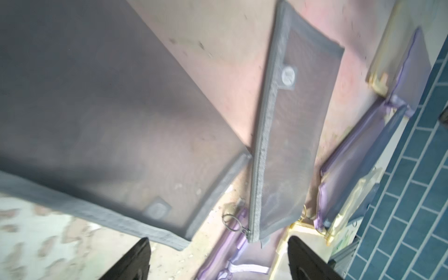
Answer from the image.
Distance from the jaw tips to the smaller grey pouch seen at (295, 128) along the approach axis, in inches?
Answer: 5.1 inches
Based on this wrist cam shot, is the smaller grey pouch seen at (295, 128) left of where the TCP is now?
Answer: No
